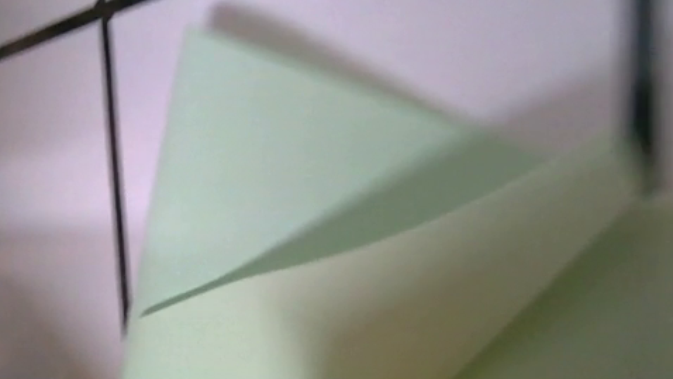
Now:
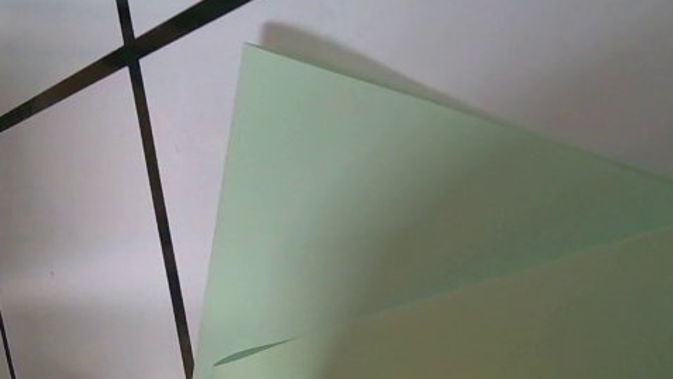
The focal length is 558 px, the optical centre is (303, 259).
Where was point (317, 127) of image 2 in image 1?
[263, 87]
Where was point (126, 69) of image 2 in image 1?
[98, 22]
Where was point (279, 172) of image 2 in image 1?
[226, 126]
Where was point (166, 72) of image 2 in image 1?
[135, 28]
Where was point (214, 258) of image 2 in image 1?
[160, 202]
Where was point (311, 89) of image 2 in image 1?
[262, 53]
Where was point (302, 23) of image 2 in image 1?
out of view
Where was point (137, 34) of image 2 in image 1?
out of view
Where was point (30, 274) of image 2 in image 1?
out of view
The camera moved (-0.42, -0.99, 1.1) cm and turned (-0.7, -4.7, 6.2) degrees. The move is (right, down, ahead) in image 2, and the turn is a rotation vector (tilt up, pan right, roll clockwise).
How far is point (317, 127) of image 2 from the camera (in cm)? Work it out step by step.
Same point in image 1: (263, 87)
Lens distortion: small
Without the rotation = (263, 87) rotated by (0.7, 4.7, -6.2) degrees = (290, 83)
Disparity in y = 83 - 127 = -44 px
Pixels from centre = 83 - 259 = -176 px
Depth = (focal length * move down - pixels from centre * move ahead) / disparity = (558 * (-0.99) - (-176) * 1.1) / (-44) = (-552.42 - (-193.6)) / (-44) = -358.82 / (-44) = 8.2 cm
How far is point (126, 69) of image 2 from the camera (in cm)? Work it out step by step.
Same point in image 1: (98, 22)
Lens distortion: small
Without the rotation = (98, 22) rotated by (0.7, 4.7, -6.2) degrees = (124, 41)
Disparity in y = 41 - 69 = -28 px
Pixels from centre = 41 - 259 = -218 px
Depth = (focal length * move down - pixels from centre * move ahead) / disparity = (558 * (-0.99) - (-218) * 1.1) / (-28) = (-552.42 - (-239.8)) / (-28) = -312.62 / (-28) = 11.2 cm
